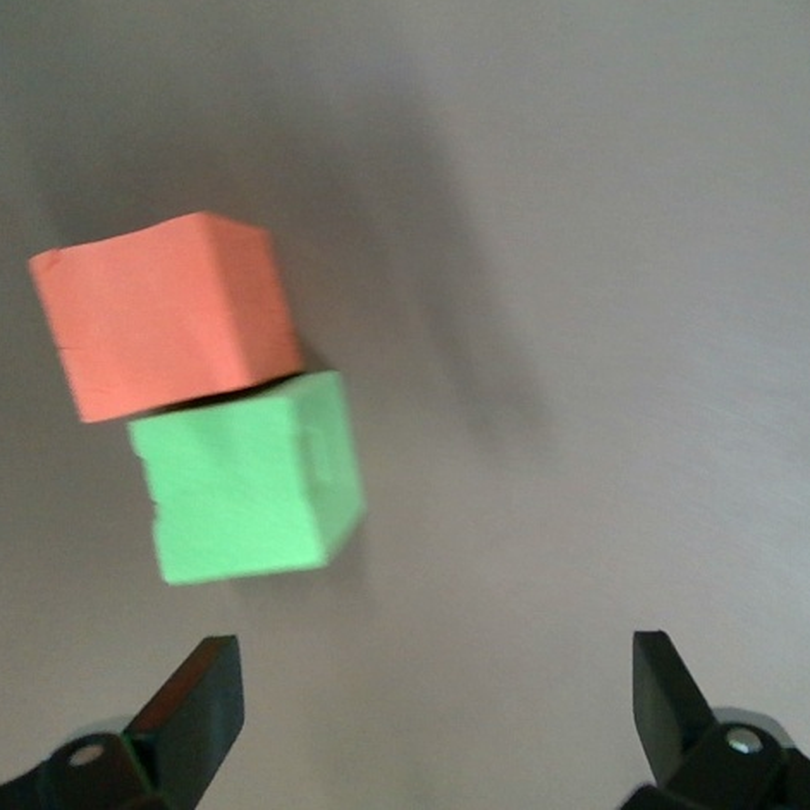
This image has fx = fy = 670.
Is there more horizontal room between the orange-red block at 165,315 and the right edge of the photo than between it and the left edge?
Yes
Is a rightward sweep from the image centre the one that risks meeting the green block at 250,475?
No
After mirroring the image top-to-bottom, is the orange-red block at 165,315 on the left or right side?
Left
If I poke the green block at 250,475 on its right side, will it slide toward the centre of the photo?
No
